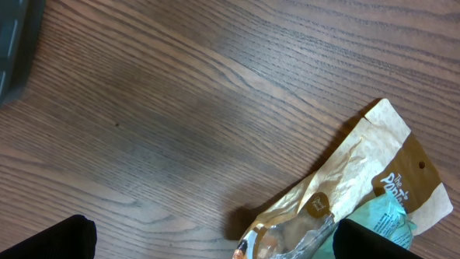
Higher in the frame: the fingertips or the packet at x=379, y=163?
The packet at x=379, y=163.

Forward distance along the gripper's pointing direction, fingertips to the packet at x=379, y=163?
5 inches.

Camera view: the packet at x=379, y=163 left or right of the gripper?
Right.

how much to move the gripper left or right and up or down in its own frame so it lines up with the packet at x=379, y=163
Right 6 inches and down 2 inches.

